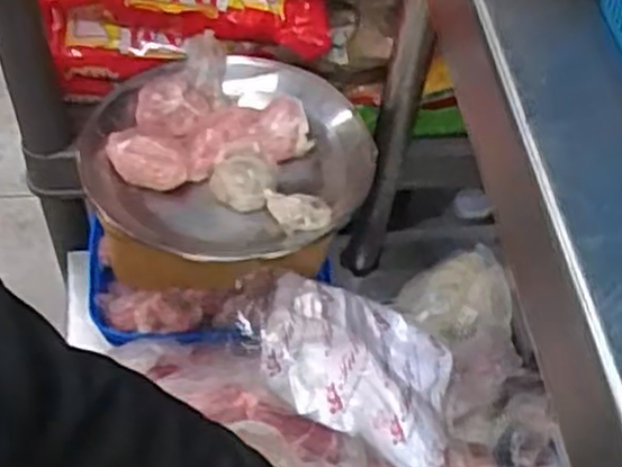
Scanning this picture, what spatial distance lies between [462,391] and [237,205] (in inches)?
9.76

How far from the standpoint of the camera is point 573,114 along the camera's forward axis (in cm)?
37.7

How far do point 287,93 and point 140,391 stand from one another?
0.362 m

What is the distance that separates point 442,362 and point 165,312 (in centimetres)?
23.0

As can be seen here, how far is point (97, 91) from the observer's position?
32.09 inches

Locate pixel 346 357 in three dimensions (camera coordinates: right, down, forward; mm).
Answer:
(26, 89, 622)

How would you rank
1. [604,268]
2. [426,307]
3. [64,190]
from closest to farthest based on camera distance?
[604,268] → [426,307] → [64,190]

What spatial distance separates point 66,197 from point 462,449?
437mm

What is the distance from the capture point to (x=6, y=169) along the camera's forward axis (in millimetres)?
2173

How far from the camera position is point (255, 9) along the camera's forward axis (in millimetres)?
761

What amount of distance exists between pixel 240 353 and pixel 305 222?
123 millimetres

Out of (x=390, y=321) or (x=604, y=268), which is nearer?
(x=604, y=268)

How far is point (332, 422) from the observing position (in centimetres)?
61.7

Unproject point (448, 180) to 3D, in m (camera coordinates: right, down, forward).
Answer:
(0.137, -0.053, 0.873)

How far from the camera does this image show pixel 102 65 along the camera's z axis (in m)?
0.796

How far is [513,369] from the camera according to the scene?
76.9cm

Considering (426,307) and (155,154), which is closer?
(155,154)

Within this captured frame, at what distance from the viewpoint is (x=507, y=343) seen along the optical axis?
2.530ft

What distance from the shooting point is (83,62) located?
0.799 metres

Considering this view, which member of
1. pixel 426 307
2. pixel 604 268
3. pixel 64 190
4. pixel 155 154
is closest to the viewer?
pixel 604 268

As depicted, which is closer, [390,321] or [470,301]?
[390,321]

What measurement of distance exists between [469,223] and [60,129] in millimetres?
436

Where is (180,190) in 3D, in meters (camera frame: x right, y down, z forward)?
(-0.104, -0.034, 0.685)
